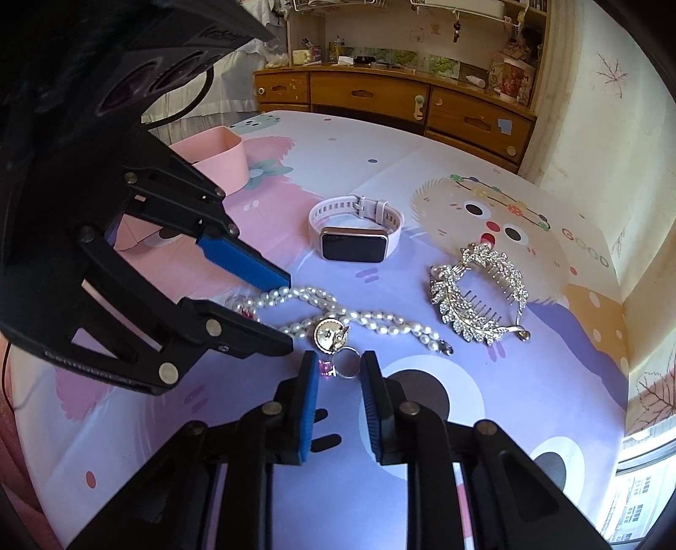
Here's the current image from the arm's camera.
Compute the depth of the spot at <145, 425> in camera coordinates. (in cm) Digits only.

10.3

Out of the spot at <376, 174> and the spot at <533, 170>, which one is the farther away?

spot at <533, 170>

I want to know how far the spot at <445, 334> is from the camera. (in cm) Digits only.

14.0

What's the depth to the spot at <408, 205>, in cm? Digits only.

21.7

Quick one: depth of the spot at <148, 361>, in cm? Digits only.

6.4

